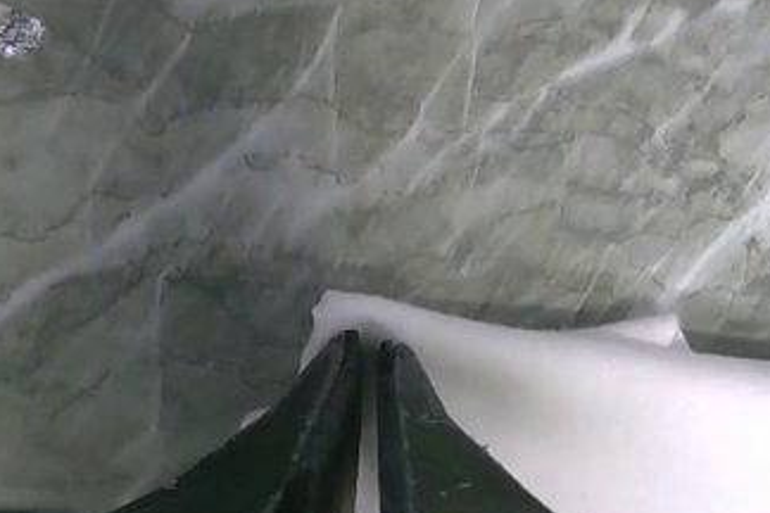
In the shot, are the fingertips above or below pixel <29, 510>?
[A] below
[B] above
B
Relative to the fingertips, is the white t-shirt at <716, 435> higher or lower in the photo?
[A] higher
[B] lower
B
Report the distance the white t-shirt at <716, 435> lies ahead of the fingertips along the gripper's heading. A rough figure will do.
2 cm
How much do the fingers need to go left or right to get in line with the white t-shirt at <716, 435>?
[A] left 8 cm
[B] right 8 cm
B
